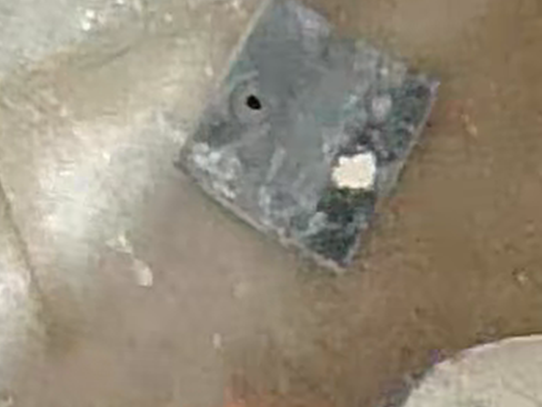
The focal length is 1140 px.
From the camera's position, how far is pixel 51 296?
42.8 centimetres

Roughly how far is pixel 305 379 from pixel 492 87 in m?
0.131

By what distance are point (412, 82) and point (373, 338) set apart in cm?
9.6

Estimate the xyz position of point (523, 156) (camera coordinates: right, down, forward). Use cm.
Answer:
(9.5, -1.8, 44.1)

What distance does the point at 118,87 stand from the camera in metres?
0.435

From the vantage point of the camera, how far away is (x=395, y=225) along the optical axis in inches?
17.19

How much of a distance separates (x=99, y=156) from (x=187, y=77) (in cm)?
4.5

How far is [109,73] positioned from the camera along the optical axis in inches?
17.18

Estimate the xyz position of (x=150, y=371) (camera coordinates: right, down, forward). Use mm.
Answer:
(-45, 63, 425)

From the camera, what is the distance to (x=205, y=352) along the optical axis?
42.6 centimetres

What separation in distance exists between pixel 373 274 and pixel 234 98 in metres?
0.084

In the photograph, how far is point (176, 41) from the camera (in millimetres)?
438

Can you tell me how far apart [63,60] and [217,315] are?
114 mm

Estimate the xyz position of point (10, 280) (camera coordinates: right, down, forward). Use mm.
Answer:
(-99, 29, 427)

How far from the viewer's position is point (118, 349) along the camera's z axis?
425 mm

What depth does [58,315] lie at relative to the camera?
42.7 centimetres

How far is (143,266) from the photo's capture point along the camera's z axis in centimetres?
42.9

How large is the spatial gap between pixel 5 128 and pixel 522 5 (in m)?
0.203
